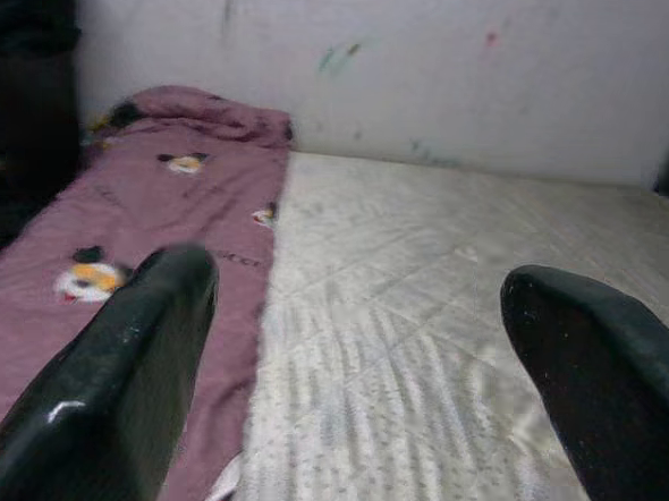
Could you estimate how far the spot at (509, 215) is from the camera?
114.6 centimetres
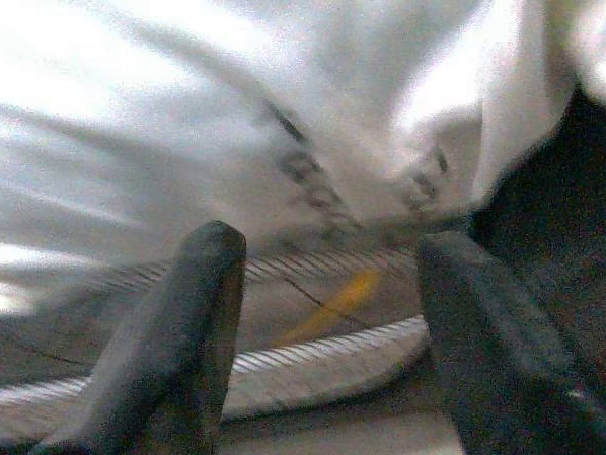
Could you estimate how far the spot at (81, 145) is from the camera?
11.6 centimetres
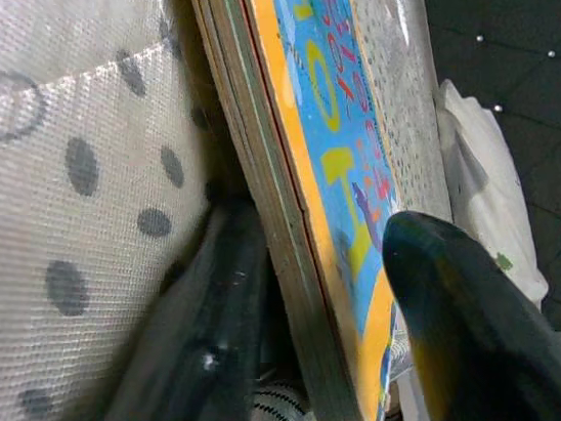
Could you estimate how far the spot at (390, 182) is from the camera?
20.5 centimetres
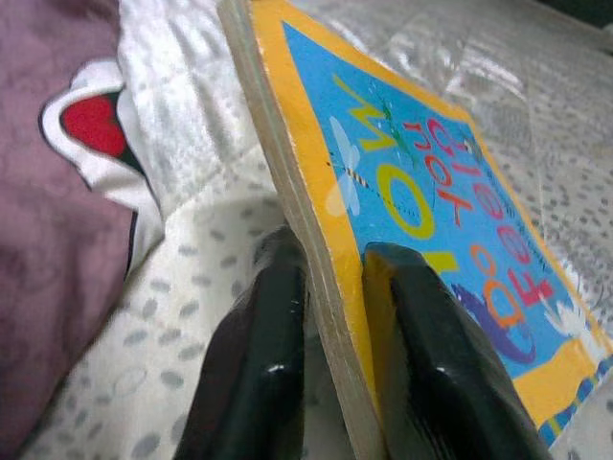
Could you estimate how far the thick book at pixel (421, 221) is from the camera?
14.2 centimetres
